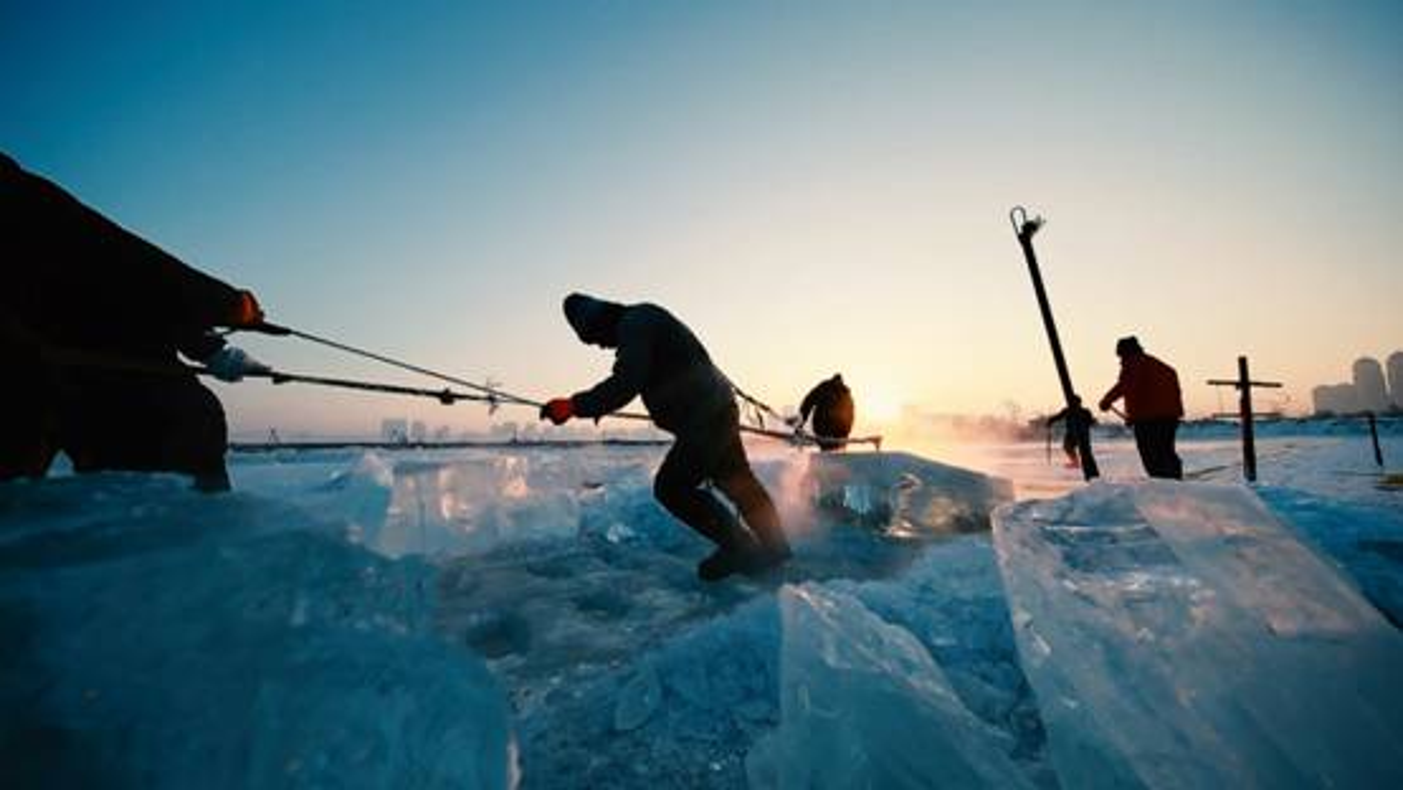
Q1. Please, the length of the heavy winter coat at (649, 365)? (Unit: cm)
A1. About 93cm

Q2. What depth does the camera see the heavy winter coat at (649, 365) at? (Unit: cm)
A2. About 345cm

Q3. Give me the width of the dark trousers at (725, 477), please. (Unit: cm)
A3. About 44cm

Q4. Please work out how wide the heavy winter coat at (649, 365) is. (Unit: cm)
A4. About 61cm

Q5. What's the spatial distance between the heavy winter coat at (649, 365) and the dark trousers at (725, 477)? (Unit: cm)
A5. About 70cm

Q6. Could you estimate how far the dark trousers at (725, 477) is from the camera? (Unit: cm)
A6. About 362cm

